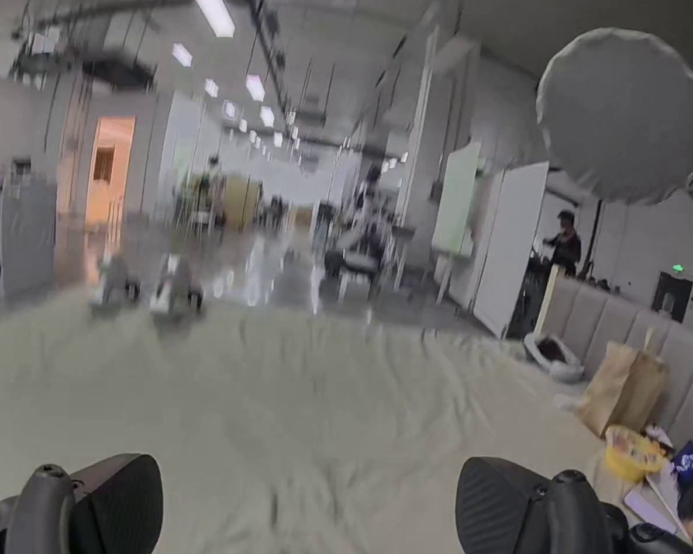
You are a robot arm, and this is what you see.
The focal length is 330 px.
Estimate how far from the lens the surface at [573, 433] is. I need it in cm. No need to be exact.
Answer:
about 68 cm
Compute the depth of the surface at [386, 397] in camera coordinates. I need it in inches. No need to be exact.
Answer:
about 29 in
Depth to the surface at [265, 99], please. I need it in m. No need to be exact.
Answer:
about 6.88 m
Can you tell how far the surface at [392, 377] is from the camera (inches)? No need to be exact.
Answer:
about 33 in
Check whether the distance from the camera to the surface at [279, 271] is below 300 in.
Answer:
yes
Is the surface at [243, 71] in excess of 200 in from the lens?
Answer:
yes
